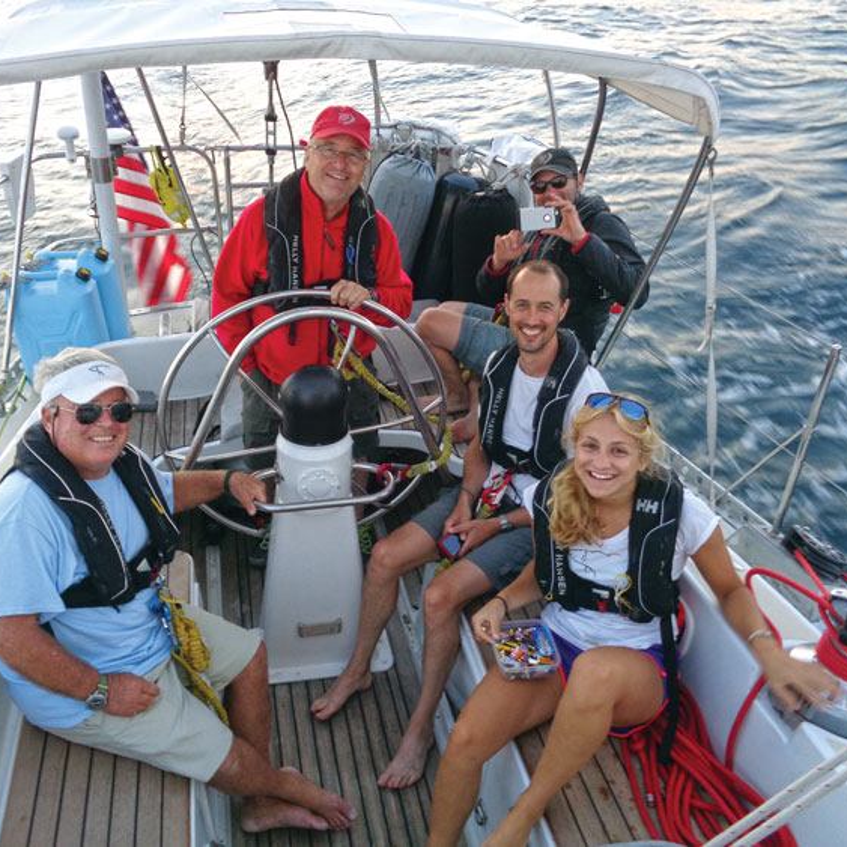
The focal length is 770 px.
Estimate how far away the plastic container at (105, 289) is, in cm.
322.5
